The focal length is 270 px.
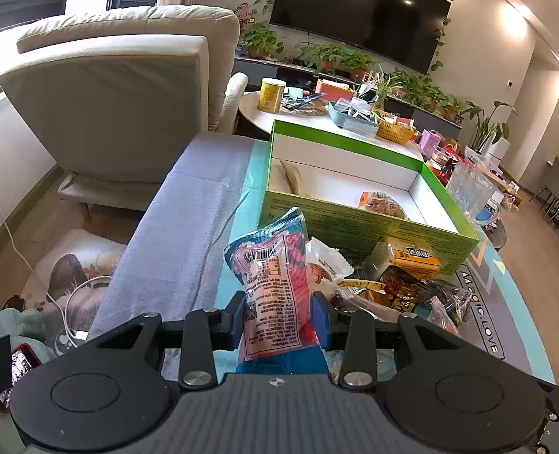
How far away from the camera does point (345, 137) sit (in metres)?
0.421

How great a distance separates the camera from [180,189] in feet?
1.096

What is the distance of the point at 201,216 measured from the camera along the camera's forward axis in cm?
30.5

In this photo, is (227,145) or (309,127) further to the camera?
(227,145)

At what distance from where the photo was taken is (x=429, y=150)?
7.482 feet

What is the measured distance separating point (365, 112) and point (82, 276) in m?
1.136

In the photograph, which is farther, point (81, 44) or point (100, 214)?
point (100, 214)

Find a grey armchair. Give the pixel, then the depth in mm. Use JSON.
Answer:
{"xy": [123, 110], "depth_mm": 494}

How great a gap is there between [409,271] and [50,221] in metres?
1.224

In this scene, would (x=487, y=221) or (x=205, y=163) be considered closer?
(x=205, y=163)

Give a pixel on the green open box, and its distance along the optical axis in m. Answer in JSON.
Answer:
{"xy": [368, 223], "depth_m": 0.268}

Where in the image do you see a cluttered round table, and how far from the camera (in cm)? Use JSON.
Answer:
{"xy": [313, 113], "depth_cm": 102.3}

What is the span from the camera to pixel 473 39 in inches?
71.58

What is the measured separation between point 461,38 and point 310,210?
3104 millimetres

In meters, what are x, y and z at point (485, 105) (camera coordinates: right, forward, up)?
(2.407, 2.288, 1.439)

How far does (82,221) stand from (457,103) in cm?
327.2

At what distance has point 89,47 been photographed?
35.0 centimetres

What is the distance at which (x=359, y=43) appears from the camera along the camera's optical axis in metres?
2.038

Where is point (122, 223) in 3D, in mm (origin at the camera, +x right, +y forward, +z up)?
(-583, 900, 16)

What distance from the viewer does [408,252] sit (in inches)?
10.32
